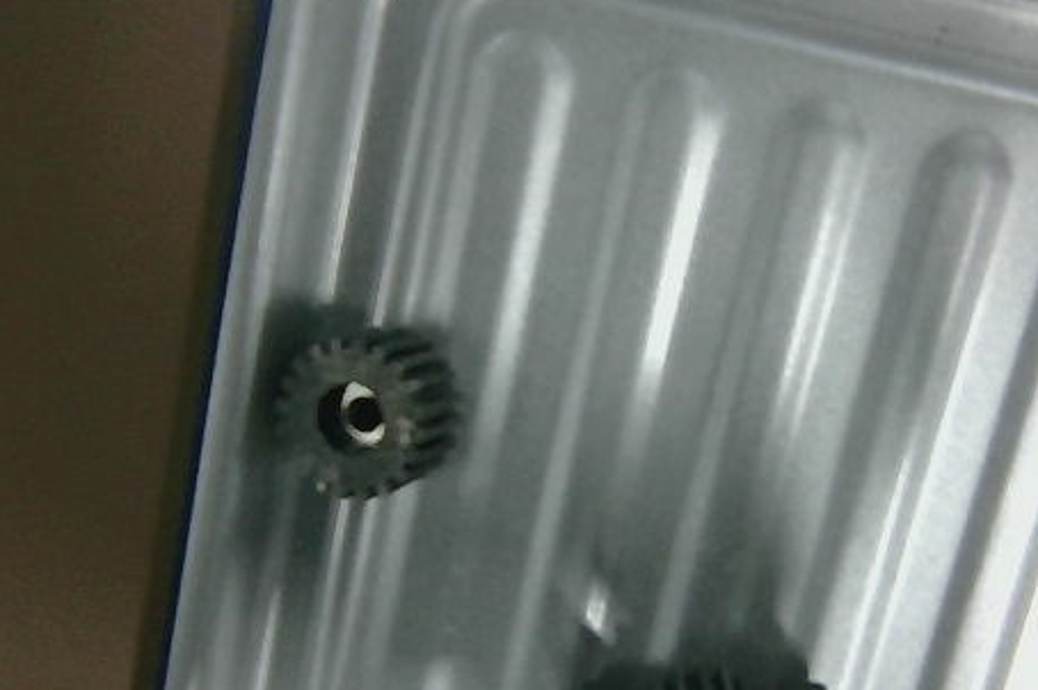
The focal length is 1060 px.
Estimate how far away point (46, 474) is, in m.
0.150
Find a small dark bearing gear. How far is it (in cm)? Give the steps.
Pixel: (369, 403)
Endpoints: (281, 436), (454, 392)
Size in the image = sqrt((454 - 281)**2 + (436 - 392)**2) = 179 px
Actual size ~ 2.2 cm
Distance from the camera = focal length * actual size / size in the image = 1060 * 2.2 / 179 = 13.0 cm
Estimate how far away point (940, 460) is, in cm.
15.0
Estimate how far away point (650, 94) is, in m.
0.140
